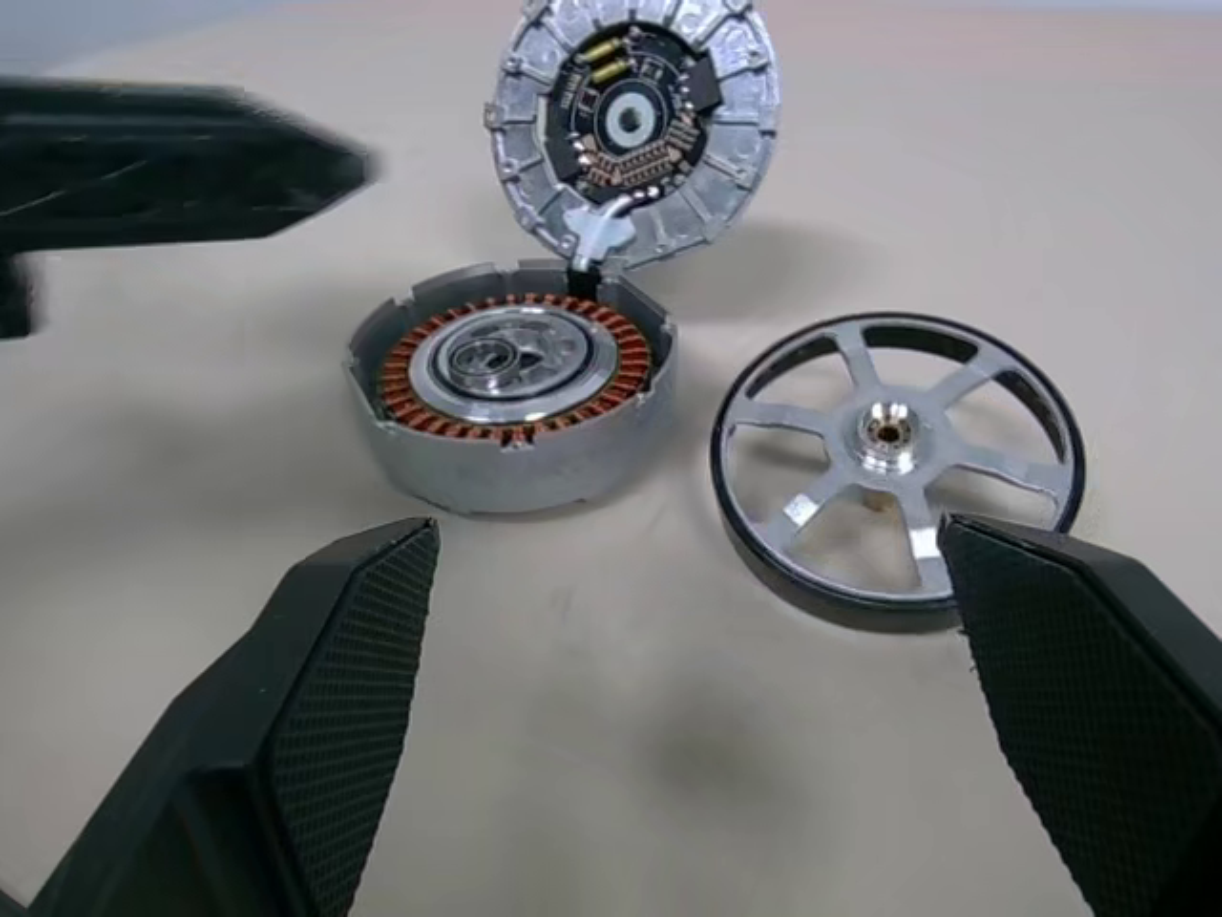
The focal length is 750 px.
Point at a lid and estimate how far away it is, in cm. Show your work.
Position in the image: (631, 115)
Opposite edges: (493, 136), (774, 136)
Apparent size = 774 - 493 = 281 px
Actual size ≈ 9.0 cm
Distance from the camera = focal length · actual size / apparent size = 750 · 9.0 / 281 = 24.0 cm
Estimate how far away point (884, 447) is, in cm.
17.4
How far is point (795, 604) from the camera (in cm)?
17.2
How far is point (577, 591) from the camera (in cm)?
17.9
